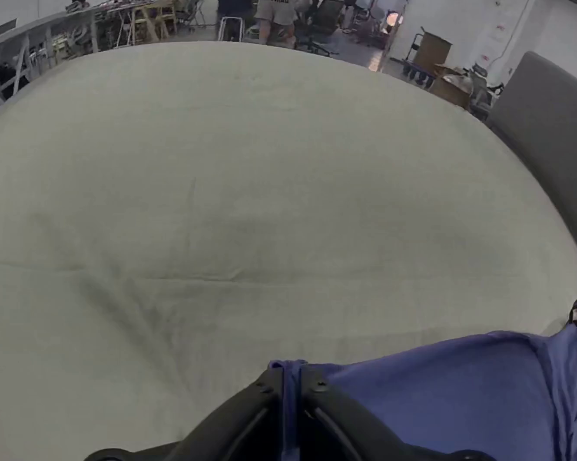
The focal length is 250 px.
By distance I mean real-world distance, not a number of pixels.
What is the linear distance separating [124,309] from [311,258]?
0.146 m

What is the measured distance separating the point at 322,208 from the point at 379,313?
0.110 m

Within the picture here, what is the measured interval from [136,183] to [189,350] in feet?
0.565

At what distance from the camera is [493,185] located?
0.414m

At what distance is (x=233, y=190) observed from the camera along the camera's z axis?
8.98 inches

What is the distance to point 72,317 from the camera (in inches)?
4.89

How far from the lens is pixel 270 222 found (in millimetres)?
211

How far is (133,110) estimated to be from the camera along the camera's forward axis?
0.310 meters

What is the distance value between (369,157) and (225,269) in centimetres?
25.2

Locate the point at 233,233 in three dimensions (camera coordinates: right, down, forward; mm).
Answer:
(-44, 2, 197)

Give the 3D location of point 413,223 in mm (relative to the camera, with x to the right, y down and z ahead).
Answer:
(138, -11, 254)

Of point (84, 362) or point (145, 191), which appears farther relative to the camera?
point (145, 191)

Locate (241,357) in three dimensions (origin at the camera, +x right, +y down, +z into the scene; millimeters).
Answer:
(-30, 79, 138)

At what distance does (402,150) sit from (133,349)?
0.428 metres

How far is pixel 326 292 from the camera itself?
17.9cm

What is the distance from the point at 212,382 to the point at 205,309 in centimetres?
4.9

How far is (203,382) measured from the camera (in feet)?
0.404

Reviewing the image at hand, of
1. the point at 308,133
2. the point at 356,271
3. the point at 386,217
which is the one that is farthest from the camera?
the point at 308,133

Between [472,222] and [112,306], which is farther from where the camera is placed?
[472,222]

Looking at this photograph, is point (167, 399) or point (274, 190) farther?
point (274, 190)

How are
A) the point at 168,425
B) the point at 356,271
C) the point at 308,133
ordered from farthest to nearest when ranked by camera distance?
the point at 308,133 → the point at 356,271 → the point at 168,425

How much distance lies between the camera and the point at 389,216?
0.823 feet

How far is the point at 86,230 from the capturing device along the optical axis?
17.1 centimetres
